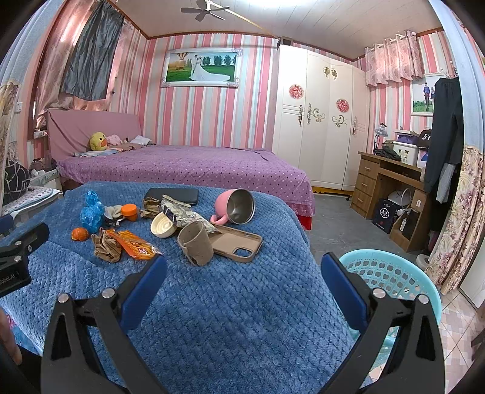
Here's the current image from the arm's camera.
If this photo were rotated 90 degrees counterclockwise, would the orange cap at (129, 212) end up above or below the pink mug? Answer: below
Which way, rightward or leftward in the camera's view, must the pink mug be slid to knock into the orange cap at (129, 212)? Answer: leftward
Which would a tape measure from the camera show a smaller reading for, the pink mug or the cup? Answer: the cup
Moving the white lid away from the photo's centre by pushing: which side is the pusher on, left or right? Answer: right
